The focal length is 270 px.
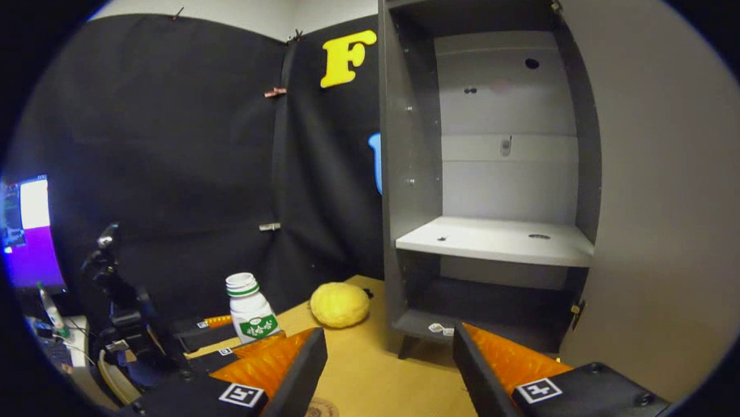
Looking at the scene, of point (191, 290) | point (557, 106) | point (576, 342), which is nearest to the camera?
point (576, 342)

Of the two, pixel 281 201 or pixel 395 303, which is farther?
pixel 281 201

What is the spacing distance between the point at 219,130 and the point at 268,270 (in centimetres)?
68.9

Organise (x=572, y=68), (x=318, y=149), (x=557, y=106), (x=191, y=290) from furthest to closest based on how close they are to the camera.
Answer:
1. (x=318, y=149)
2. (x=191, y=290)
3. (x=557, y=106)
4. (x=572, y=68)

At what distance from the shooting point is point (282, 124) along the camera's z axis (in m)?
1.074

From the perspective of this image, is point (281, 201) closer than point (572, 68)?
No

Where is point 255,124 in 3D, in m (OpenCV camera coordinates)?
(-0.509, -0.419, 1.017)

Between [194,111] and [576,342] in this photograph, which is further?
[194,111]

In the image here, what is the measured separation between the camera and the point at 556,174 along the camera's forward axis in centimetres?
47.2

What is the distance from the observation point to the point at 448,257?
65.4 centimetres

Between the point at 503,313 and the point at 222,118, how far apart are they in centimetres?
119.2

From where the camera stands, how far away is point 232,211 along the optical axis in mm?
907

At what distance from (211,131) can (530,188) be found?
108.8 cm

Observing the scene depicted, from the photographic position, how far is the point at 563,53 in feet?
1.280

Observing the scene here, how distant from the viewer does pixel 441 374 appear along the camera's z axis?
1.329 ft

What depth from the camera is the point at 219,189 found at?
86.8cm

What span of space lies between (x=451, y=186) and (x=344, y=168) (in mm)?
490

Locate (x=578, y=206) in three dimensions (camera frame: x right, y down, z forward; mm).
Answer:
(451, -8, 433)

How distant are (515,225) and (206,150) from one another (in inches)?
40.82

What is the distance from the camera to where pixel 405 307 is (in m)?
0.497

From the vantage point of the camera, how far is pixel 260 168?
1.027 m

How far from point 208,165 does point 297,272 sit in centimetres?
63.5

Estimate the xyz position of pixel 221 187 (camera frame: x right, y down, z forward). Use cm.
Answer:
(-56.9, -9.2, 87.8)
